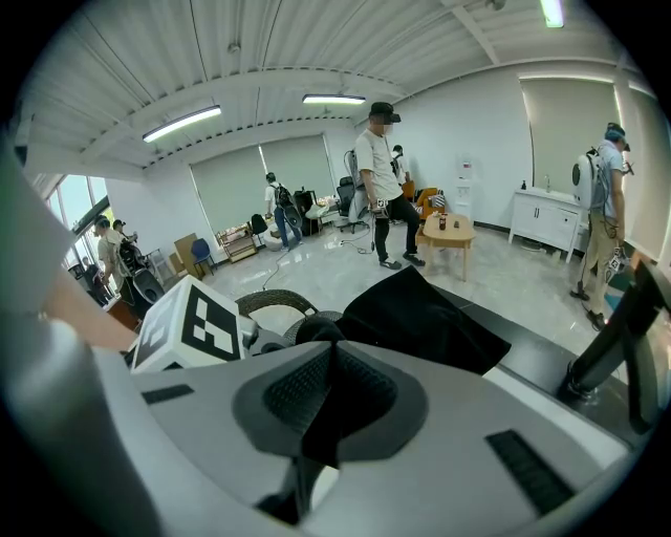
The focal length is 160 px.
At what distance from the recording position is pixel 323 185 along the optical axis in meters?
4.227

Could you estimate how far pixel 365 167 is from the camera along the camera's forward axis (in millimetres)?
1252

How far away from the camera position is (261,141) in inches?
121.45

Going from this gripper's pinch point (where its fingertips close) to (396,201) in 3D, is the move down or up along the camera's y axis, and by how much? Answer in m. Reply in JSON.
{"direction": "up", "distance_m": 0.690}

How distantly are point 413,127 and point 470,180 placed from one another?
172.1cm

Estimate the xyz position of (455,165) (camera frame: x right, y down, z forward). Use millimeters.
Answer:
(2273, -1873, 2258)

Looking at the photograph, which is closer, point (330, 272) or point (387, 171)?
point (387, 171)

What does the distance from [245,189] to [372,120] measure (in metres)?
3.497

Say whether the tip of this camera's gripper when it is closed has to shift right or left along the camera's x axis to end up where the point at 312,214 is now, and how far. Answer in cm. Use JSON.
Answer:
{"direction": "left", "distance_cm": 52.0}

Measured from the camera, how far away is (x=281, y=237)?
3.034 metres

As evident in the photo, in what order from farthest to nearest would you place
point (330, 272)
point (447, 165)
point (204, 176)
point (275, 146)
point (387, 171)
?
point (275, 146) → point (204, 176) → point (447, 165) → point (330, 272) → point (387, 171)

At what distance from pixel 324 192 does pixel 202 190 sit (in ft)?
10.545

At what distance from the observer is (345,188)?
132.44 inches

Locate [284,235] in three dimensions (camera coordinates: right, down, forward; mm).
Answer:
(-1012, -571, 3027)

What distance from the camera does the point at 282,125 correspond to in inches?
121.73

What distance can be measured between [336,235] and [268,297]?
9.146ft

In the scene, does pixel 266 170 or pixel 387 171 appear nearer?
pixel 387 171

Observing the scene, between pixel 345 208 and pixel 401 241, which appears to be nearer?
pixel 401 241

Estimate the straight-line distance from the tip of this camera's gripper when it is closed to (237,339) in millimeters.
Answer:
78

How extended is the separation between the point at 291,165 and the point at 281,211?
1.823 m

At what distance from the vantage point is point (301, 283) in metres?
2.012

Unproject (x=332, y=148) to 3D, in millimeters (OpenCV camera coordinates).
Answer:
(-72, -3271, 3868)

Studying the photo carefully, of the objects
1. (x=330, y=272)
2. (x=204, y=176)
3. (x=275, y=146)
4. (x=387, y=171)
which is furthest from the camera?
(x=275, y=146)

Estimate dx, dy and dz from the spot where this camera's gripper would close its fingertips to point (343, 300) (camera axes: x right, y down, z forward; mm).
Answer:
(87, 314, 1449)

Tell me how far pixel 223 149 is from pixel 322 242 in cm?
331.9

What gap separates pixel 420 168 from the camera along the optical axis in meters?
2.906

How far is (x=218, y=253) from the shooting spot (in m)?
3.410
